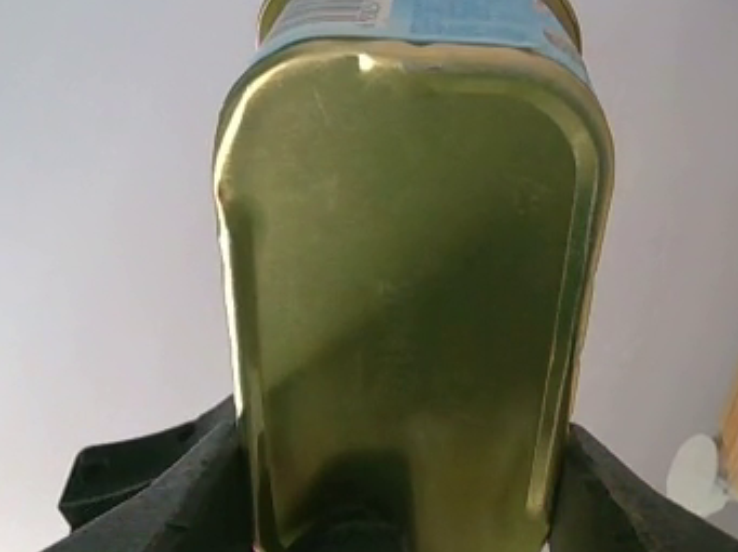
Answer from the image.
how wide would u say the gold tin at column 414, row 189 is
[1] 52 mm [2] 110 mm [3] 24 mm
[1]
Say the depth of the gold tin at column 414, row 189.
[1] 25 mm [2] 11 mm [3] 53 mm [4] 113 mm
[4]
